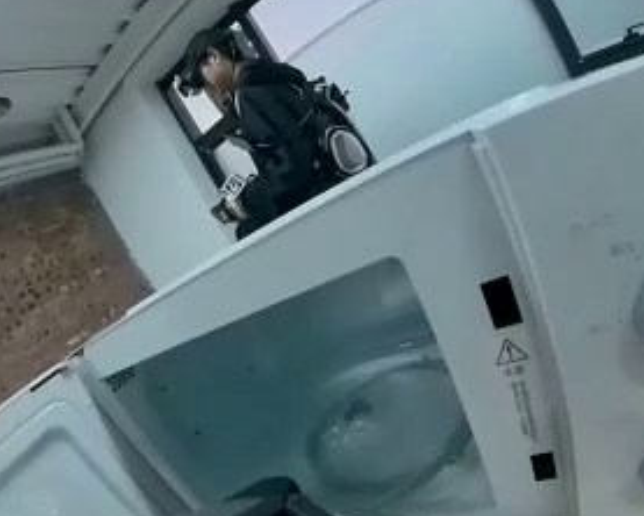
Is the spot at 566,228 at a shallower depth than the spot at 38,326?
yes

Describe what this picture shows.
A tilted view of an open white microwave with a round glass turntable inside, while a person in dark clothes with a cap and a backpack stands behind it near a window.

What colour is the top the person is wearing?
The person's top is black.

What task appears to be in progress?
Reaching into an open microwave.

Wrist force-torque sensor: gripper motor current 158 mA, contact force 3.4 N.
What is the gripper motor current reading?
The gripper motor current is 158 mA.

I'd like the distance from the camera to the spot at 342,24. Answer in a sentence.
In this image, the depth of the spot at 342,24 is roughly 2.34 metres.

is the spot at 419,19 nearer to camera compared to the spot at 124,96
yes

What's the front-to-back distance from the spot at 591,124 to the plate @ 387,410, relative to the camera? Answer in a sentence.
Relative to the spot at 591,124, the plate @ 387,410 is further back by 0.25 metres.

